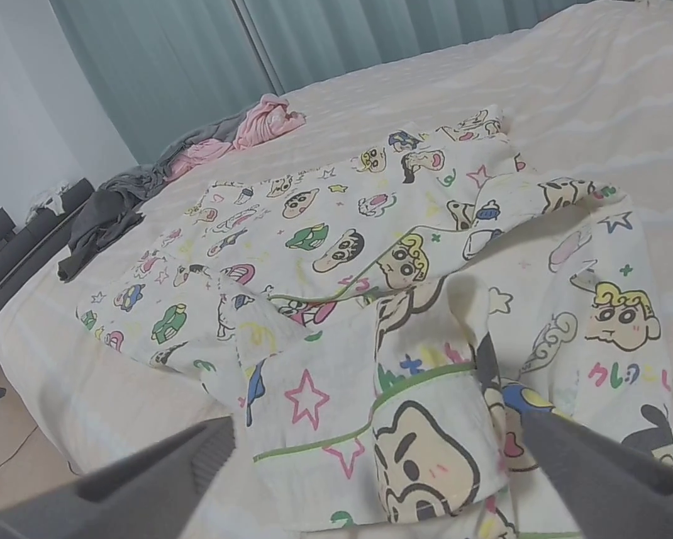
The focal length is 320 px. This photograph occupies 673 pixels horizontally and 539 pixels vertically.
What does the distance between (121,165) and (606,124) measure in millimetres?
2975

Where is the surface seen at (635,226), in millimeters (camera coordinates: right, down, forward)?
(183, -25, 151)

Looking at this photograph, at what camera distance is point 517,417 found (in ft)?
0.364

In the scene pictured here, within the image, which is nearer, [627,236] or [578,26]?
[627,236]

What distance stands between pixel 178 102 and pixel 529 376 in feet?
7.913

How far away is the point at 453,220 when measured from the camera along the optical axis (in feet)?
0.806

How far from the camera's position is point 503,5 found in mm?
1040

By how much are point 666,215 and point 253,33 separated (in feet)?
6.251

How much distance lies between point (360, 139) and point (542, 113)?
0.278 metres

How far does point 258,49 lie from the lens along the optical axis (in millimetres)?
1527

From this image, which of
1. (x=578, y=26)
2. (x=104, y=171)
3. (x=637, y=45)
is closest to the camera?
(x=637, y=45)

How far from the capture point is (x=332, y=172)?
1.377 ft

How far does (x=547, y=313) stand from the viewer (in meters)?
0.154

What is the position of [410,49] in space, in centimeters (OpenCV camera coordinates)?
(33.0, -103.2, 131.5)

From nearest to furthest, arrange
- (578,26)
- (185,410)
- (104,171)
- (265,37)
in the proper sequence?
(185,410) < (578,26) < (265,37) < (104,171)

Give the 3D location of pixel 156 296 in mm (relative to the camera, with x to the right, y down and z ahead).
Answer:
(-204, 31, 347)

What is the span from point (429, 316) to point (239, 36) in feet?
6.457

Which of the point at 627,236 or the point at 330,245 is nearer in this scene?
the point at 627,236

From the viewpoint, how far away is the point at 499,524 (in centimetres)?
8.6

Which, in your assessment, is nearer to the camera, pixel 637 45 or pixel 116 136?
pixel 637 45

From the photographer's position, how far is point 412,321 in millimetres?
103

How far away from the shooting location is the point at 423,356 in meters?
0.104

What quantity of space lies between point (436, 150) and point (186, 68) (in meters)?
2.079
